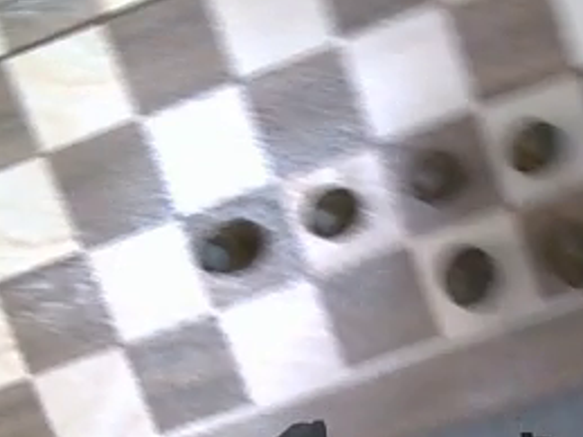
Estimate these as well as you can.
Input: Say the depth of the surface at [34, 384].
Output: The surface at [34, 384] lies at roughly 10.9 inches from the camera.
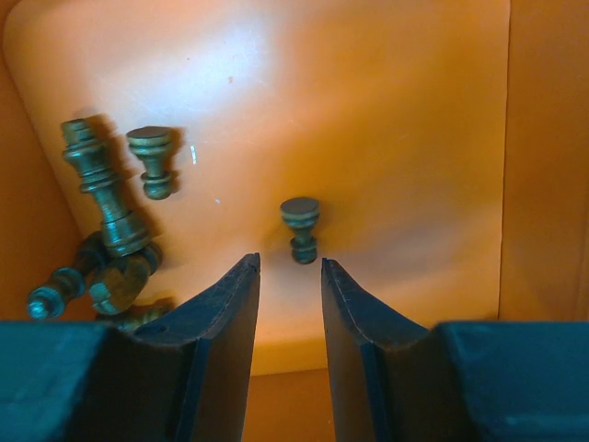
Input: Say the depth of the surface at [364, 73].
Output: The surface at [364, 73] lies at roughly 5.2 inches from the camera.
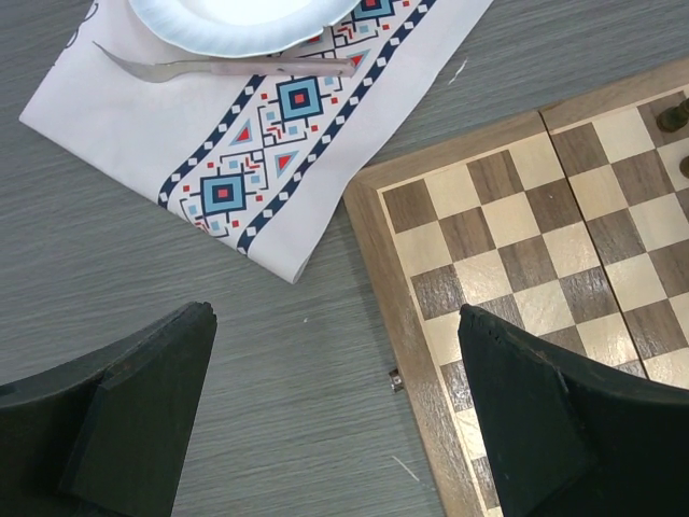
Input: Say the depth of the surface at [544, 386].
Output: The surface at [544, 386] lies at roughly 3.5 inches from the camera.
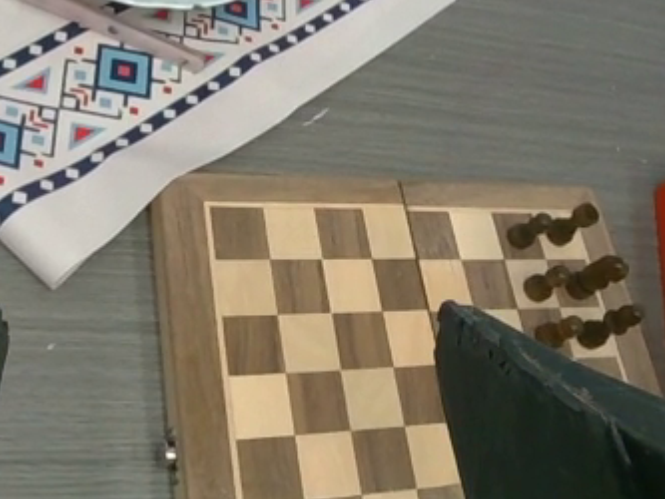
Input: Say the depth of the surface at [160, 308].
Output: The surface at [160, 308] lies at roughly 15.5 inches from the camera.
